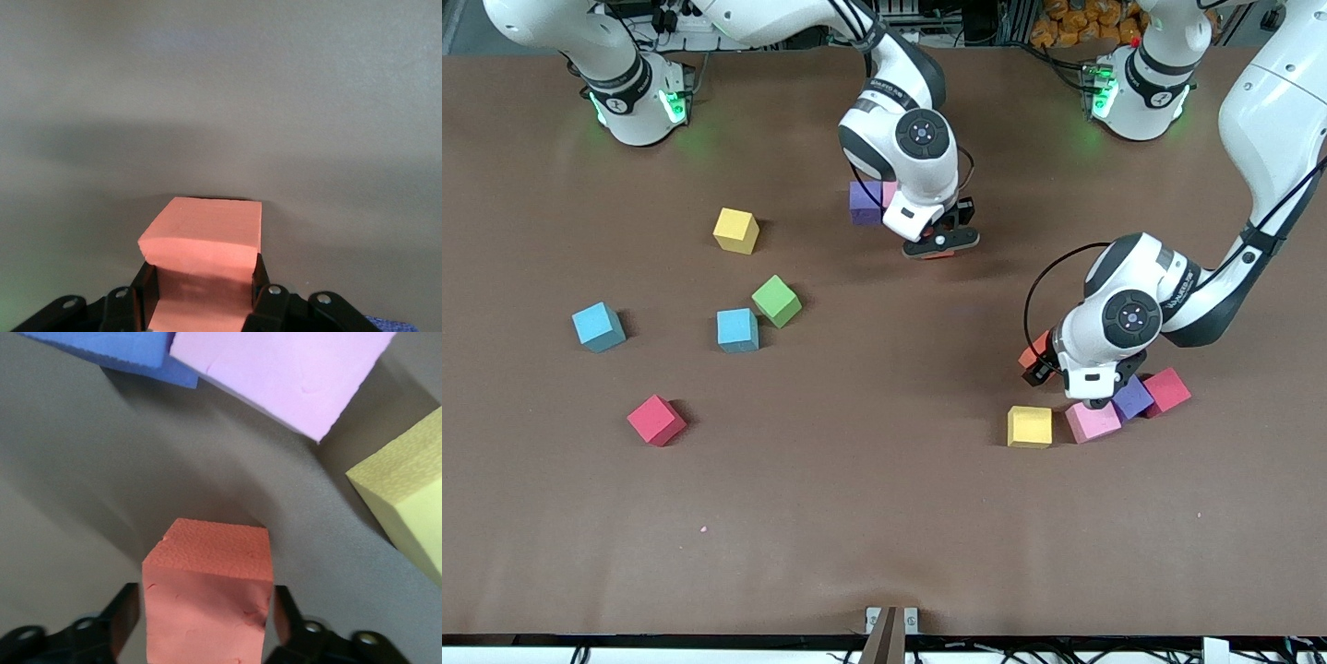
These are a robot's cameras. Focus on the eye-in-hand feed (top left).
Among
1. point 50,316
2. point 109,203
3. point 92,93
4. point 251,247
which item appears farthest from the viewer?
point 109,203

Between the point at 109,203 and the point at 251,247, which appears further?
the point at 109,203

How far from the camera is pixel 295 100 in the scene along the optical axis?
180 millimetres

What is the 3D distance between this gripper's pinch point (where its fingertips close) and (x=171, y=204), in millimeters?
43

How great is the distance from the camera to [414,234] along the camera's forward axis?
0.190 m

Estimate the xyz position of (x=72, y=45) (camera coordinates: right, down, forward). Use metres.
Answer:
(-0.109, -0.088, 0.192)

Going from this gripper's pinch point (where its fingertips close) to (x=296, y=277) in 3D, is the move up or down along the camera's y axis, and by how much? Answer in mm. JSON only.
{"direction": "down", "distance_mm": 27}

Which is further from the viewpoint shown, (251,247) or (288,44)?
(288,44)

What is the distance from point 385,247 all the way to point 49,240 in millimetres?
277

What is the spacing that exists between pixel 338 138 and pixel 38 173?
0.777 ft

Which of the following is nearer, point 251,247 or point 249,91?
point 251,247

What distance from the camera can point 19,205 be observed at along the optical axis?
0.230 meters

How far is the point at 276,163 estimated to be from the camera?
7.54 inches

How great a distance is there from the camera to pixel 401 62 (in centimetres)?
16.6

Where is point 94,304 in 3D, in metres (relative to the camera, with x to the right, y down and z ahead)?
(-0.055, 0.059, 0.114)

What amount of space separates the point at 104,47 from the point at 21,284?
0.232 m

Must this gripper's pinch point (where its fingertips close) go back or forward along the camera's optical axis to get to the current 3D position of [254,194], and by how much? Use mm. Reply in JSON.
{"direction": "forward", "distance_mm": 35}

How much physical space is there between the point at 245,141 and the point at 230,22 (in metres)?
0.079

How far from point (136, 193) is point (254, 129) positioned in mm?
105

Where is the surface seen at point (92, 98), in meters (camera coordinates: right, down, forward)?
(-0.098, -0.051, 0.199)

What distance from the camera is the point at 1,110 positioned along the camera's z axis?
21.2 cm

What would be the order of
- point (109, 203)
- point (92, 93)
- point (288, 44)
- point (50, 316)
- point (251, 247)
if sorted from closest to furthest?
point (50, 316)
point (251, 247)
point (288, 44)
point (92, 93)
point (109, 203)

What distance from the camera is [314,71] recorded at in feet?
0.572

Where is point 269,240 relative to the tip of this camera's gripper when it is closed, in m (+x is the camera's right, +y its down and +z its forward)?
(0.047, -0.003, 0.042)

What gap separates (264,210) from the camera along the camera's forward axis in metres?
0.201

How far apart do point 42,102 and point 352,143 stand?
232 millimetres

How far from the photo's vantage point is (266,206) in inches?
7.87
